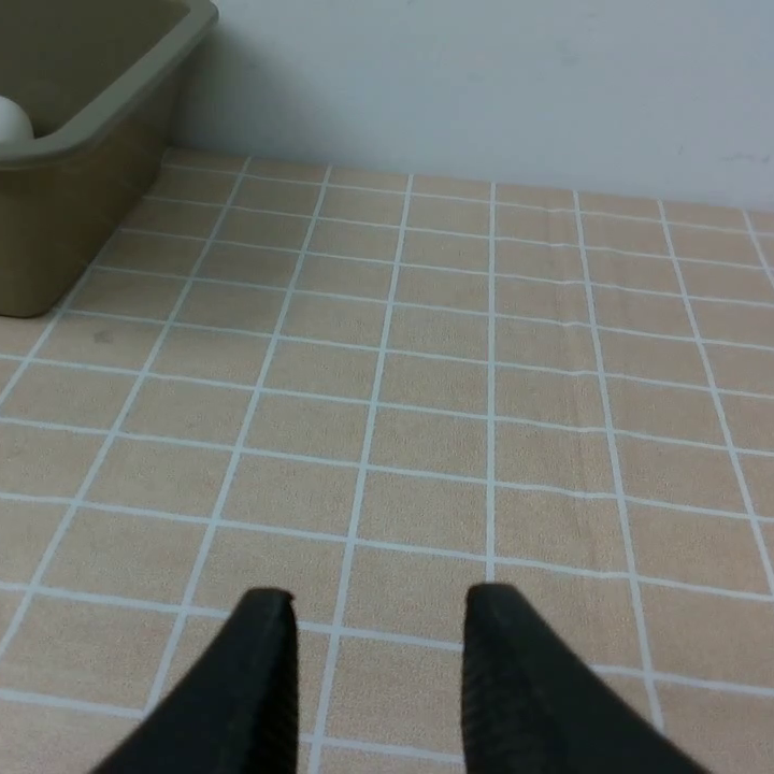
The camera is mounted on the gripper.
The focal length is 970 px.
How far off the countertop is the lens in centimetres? 23.4
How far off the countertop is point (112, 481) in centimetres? 0.0
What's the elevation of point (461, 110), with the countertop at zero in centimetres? 4.1
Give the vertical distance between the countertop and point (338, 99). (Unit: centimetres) 3.9
